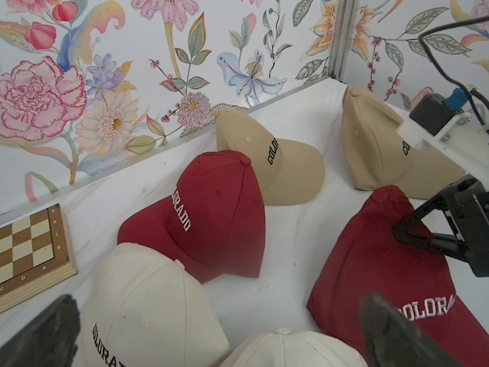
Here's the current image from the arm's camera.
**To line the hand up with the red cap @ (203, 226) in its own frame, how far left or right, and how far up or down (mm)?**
left: 22, then down: 168

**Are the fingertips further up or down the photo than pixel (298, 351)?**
up

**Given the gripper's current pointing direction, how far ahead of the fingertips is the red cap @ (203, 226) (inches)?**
9.1

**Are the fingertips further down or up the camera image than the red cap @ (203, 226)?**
down

